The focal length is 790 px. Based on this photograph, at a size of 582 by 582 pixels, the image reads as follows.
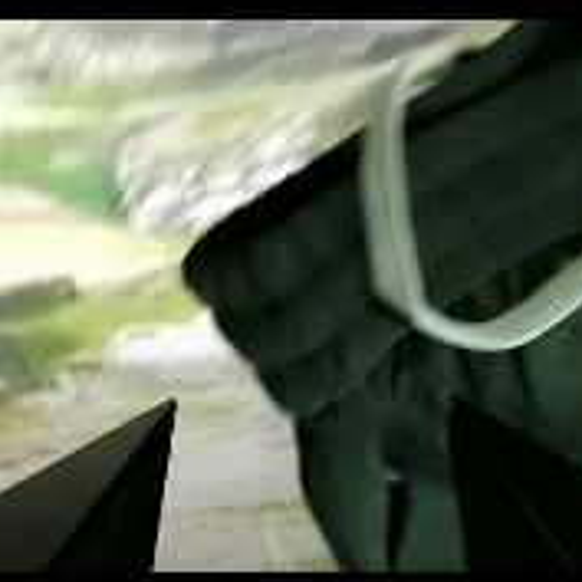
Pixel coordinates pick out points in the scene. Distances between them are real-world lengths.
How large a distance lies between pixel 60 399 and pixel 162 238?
59 mm

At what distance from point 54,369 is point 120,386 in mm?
20

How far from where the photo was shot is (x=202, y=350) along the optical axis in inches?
9.63

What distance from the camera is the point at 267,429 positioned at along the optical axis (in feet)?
0.850

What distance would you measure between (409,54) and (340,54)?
2.1cm

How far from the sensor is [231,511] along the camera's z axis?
0.871 ft

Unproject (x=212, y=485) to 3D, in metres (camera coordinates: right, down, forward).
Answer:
(-0.026, 0.064, 0.260)

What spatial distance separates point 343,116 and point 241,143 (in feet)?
0.102

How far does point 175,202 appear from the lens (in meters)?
0.228

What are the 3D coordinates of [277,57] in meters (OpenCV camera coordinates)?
(-0.004, -0.066, 0.224)

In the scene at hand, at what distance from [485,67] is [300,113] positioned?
0.186 feet

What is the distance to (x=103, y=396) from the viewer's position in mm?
241

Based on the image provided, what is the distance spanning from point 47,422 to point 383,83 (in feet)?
0.468

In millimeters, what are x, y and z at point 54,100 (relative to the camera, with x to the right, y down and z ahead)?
(-63, -51, 212)

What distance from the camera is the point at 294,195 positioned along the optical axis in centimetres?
23.5

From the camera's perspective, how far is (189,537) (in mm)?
264

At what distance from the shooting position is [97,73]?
0.698ft

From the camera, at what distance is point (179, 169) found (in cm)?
22.6
